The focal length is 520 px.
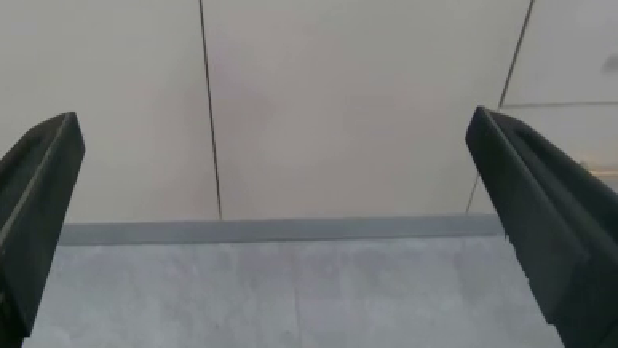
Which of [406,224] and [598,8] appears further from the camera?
[406,224]

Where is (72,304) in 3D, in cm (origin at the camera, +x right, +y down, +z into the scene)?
(-40.3, 22.3, 85.8)

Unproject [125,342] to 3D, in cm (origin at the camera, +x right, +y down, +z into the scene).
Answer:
(-29.6, 27.2, 82.4)

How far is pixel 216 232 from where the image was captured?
0.962 m

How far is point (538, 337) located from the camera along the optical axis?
898 millimetres

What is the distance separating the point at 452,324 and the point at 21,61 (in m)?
0.769

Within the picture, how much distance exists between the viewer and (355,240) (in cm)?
99.7

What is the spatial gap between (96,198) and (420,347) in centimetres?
57.0

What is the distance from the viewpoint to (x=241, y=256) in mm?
954

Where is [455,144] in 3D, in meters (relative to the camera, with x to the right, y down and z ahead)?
(0.217, -0.046, 0.820)

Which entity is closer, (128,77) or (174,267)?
(128,77)

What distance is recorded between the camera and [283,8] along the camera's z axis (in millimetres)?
640

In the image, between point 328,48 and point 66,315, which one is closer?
point 328,48

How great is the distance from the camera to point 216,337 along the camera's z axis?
847 millimetres

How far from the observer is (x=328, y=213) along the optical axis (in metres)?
0.896

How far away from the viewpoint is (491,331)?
0.899 m

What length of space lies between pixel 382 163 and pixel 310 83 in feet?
0.631

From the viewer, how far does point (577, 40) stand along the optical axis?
0.730 metres

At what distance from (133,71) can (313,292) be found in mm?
485

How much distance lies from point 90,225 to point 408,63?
574mm

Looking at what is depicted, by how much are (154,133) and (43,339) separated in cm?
39.2
